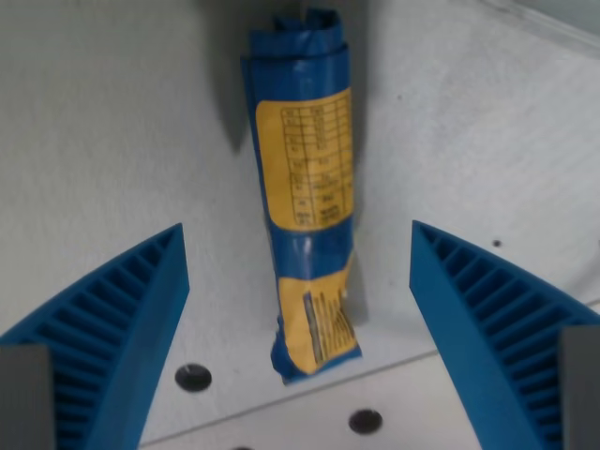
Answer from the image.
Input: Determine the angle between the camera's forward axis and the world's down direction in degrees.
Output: 27
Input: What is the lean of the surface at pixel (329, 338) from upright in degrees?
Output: 64
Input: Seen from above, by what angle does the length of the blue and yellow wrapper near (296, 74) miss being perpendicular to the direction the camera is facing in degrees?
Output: 85
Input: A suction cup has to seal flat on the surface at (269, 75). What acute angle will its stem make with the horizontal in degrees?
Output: 55
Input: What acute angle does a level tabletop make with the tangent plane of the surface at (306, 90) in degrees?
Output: 6
